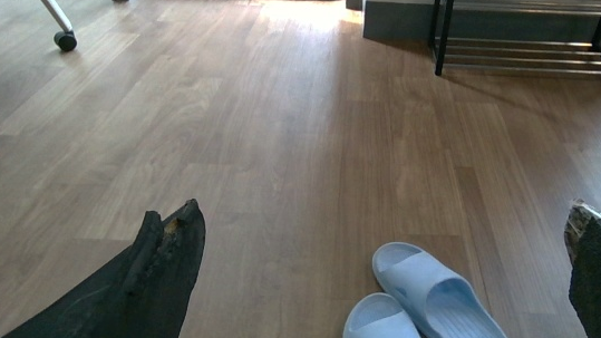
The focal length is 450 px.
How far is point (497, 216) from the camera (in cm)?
80.0
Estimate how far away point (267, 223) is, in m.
0.782
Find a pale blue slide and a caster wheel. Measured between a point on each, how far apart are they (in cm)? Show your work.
Pale blue slide: pixel (438, 300), depth ≈ 62.9 cm
Caster wheel: pixel (65, 39), depth ≈ 133.1 cm
Gap in the image plane ≈ 109.3 cm
Depth gap = 133.1 - 62.9 = 70.2 cm
Straight-line distance = sqrt(gap in the image plane^2 + depth gap^2) = sqrt(109.3^2 + 70.2^2) = 129.9 cm
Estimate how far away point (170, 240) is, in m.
0.085
